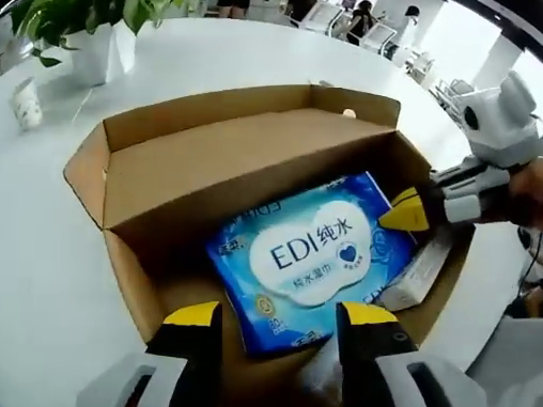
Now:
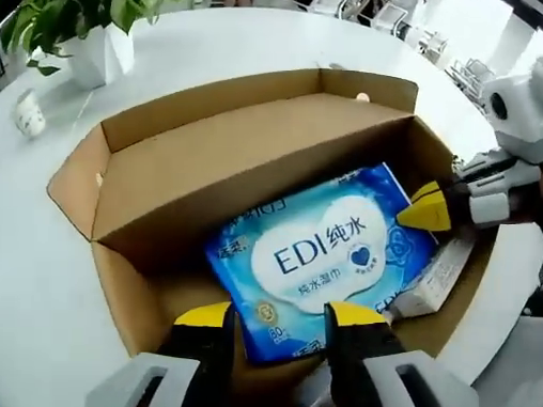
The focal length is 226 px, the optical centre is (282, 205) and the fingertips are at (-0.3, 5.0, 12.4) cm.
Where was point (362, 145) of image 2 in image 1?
[348, 156]
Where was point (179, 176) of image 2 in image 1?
[181, 177]
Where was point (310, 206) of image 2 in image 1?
[302, 209]
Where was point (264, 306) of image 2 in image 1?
[262, 299]
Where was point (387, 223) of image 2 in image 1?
[370, 226]
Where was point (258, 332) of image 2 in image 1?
[257, 324]
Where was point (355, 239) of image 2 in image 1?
[342, 239]
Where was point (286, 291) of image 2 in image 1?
[282, 284]
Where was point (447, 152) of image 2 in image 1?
[425, 163]
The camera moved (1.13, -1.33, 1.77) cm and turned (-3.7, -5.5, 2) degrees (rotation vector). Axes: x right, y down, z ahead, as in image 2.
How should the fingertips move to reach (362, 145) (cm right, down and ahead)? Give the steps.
Same point in image 1: (348, 156)
Lens distortion: too large to triangulate
Estimated depth ≈ 18.1 cm
Right of the camera ≈ 6.9 cm
Down from the camera ≈ -5.1 cm
Offset = (right, down, depth) − fingertips = (6.9, -5.1, 18.1) − (-0.3, 5.0, 12.4) = (7.2, -10.1, 5.7) cm
If I closed now, would that point be between the fingertips? no
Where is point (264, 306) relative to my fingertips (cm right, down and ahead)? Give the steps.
Same point in image 1: (262, 299)
Lens distortion: too large to triangulate
Estimated depth ≈ 13.7 cm
Right of the camera ≈ -1.2 cm
Down from the camera ≈ 6.6 cm
Offset = (right, down, depth) − fingertips = (-1.2, 6.6, 13.7) − (-0.3, 5.0, 12.4) = (-0.9, 1.6, 1.3) cm
If I closed now, would that point be between the fingertips? maybe
